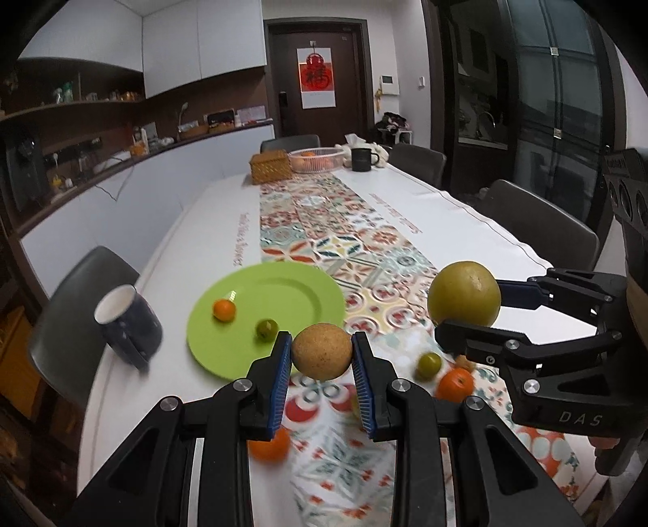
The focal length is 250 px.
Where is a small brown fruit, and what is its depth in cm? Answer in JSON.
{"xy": [322, 346], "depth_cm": 10.8}
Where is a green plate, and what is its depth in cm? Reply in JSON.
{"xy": [298, 295], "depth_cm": 36.2}
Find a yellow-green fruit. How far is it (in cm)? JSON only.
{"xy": [464, 293], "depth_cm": 12.4}
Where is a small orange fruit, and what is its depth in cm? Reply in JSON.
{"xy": [223, 310], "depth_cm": 31.6}
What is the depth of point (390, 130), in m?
1.874
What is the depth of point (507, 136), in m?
2.138
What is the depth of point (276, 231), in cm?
55.5
